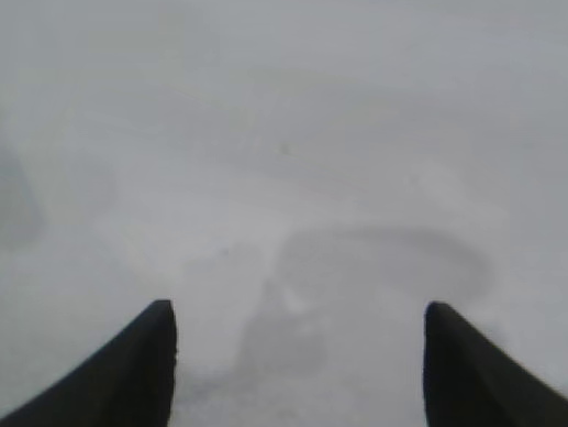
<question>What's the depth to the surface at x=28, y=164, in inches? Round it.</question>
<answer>11</answer>
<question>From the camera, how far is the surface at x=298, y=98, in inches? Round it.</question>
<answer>10</answer>
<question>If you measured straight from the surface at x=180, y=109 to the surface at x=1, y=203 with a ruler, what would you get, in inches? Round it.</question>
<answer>4</answer>
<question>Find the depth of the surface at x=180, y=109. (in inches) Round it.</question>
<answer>11</answer>
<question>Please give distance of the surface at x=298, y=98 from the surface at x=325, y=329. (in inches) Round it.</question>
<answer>4</answer>
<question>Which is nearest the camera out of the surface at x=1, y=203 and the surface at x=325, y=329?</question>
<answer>surface at x=325, y=329</answer>
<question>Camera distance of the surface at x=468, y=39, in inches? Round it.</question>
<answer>10</answer>
